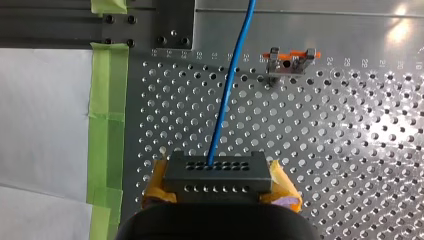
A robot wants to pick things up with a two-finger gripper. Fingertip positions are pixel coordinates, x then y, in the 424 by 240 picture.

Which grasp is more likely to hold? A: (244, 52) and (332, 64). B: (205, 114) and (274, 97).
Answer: A

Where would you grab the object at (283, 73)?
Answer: [[284, 81], [289, 41]]

